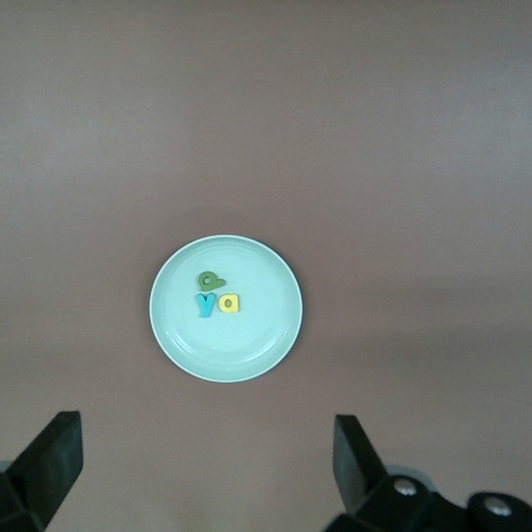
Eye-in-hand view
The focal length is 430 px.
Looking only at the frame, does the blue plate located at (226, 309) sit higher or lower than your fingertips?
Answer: higher
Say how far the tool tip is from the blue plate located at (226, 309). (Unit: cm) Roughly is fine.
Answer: ~41 centimetres
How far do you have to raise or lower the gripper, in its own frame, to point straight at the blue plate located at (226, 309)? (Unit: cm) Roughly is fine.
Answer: down: 4 centimetres
